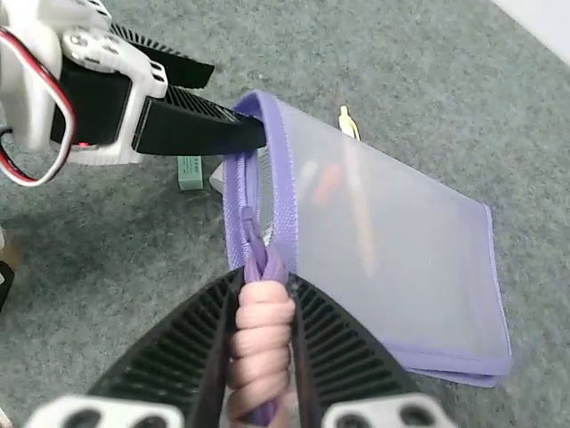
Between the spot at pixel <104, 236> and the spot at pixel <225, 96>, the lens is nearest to the spot at pixel <104, 236>.
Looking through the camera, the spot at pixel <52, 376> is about 22.6 cm away.
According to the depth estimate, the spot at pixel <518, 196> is 34.5 cm from the camera.
